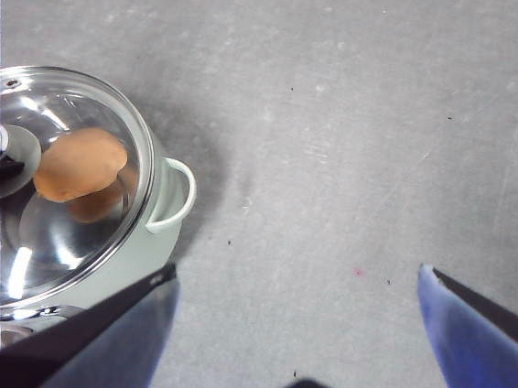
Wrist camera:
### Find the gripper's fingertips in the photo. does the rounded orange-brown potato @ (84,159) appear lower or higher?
higher

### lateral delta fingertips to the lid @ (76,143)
left by 0.221 m

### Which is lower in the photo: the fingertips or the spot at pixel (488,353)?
the spot at pixel (488,353)

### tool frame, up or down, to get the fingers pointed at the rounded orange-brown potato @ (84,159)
down

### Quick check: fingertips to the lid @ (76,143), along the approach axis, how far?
0.287 m

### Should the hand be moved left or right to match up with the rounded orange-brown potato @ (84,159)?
left

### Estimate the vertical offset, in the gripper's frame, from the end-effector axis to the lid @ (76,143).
down by 0.029 m

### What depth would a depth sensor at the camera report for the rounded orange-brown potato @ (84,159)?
0.409 m

